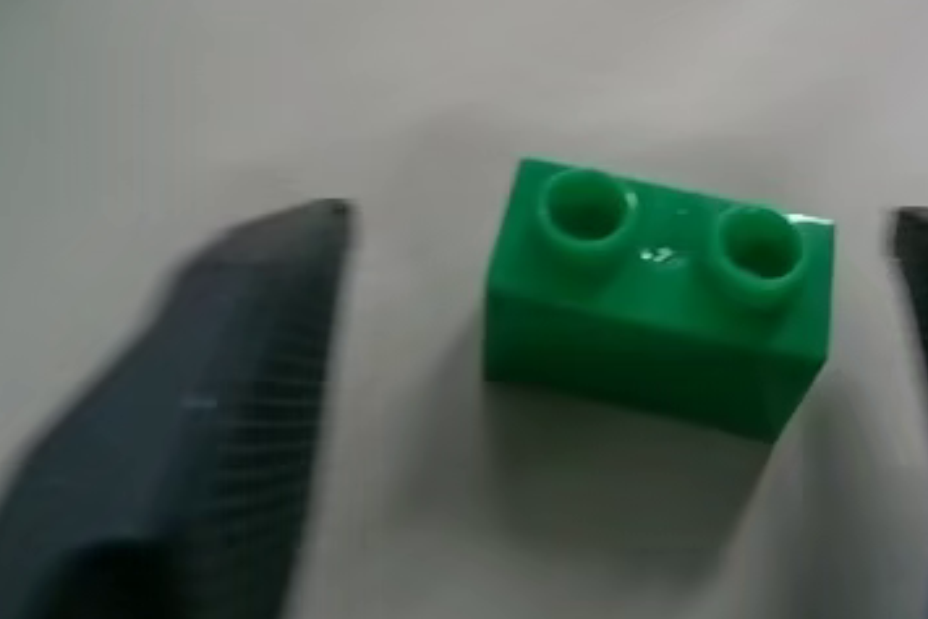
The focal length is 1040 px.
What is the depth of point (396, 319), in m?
0.114
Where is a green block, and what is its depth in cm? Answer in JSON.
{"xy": [641, 296], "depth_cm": 9.6}
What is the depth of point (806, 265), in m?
0.094
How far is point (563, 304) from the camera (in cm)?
9.5
